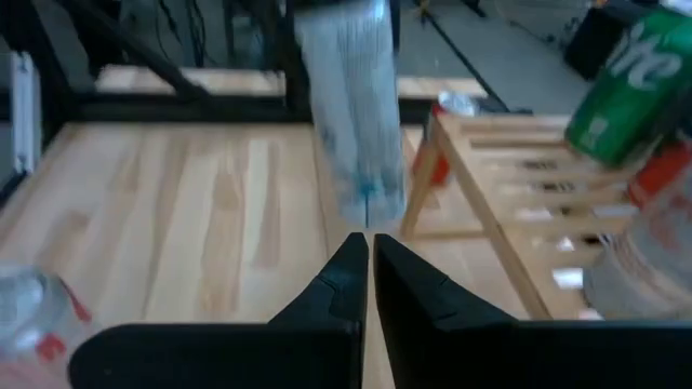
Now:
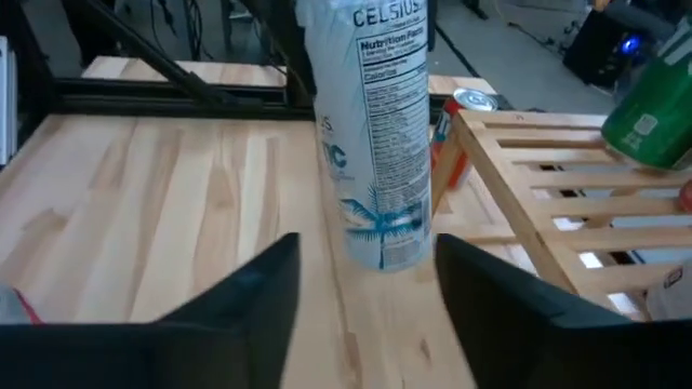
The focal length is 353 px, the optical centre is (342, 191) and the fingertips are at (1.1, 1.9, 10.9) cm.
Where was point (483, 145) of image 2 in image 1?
[456, 146]
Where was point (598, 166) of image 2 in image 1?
[561, 164]
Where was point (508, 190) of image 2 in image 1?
[476, 187]
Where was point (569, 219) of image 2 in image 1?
[529, 212]
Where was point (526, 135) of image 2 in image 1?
[497, 136]
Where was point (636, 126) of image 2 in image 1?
[591, 127]
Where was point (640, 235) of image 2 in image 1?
[589, 224]
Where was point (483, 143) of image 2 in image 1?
[457, 144]
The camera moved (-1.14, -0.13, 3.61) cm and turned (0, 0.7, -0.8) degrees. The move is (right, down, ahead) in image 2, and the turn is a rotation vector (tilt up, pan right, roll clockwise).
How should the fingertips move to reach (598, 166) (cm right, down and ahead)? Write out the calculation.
Same point in image 1: (561, 164)
Lens distortion: small
Without the rotation = (561, 164) rotated by (0, -0.7, 0.8) degrees = (555, 167)
Disparity in x = 555 - 598 = -43 px
Pixels from centre = 555 - 342 = 213 px
Depth = (focal length * move right - pixels from centre * move ahead) / disparity = (353 * (-1.14) - 213 * 3.61) / (-43) = (-402.42 - 768.93) / (-43) = -1171.35 / (-43) = 27.2 cm
Right of the camera ≈ 20.0 cm
Down from the camera ≈ -1.9 cm
From the fingertips = (right, down, depth) - fingertips = (20.0, -1.9, 27.2) - (1.1, 1.9, 10.9) = (18.9, -3.8, 16.3) cm
If I closed now, would that point be between the fingertips? no
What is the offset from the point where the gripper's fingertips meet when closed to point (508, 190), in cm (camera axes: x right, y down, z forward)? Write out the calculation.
Same point in image 1: (476, 187)
Lens distortion: small
Without the rotation = (476, 187) rotated by (0, -0.7, 0.8) degrees = (471, 189)
Disparity in x = 471 - 508 = -37 px
Pixels from centre = 471 - 342 = 129 px
Depth = (focal length * move right - pixels from centre * move ahead) / disparity = (353 * (-1.14) - 129 * 3.61) / (-37) = (-402.42 - 465.69) / (-37) = -868.11 / (-37) = 23.5 cm
Right of the camera ≈ 11.2 cm
Down from the camera ≈ -0.1 cm
From the fingertips = (right, down, depth) - fingertips = (11.2, -0.1, 23.5) - (1.1, 1.9, 10.9) = (10.1, -2.0, 12.6) cm
If I closed now, would that point be between the fingertips? no
